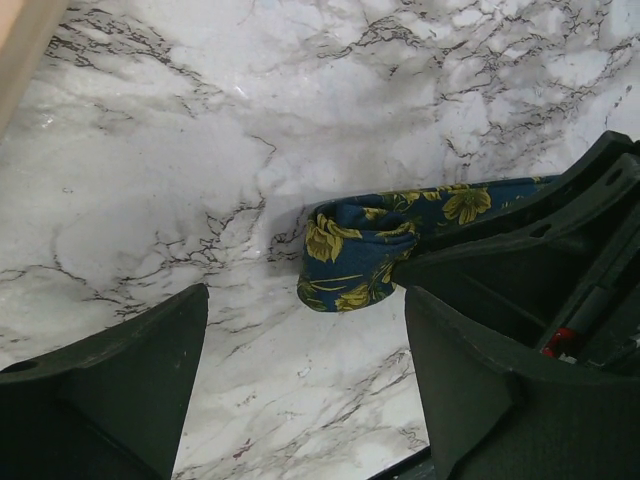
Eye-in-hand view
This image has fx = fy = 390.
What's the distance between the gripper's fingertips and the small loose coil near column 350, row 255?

Around 4.3 cm

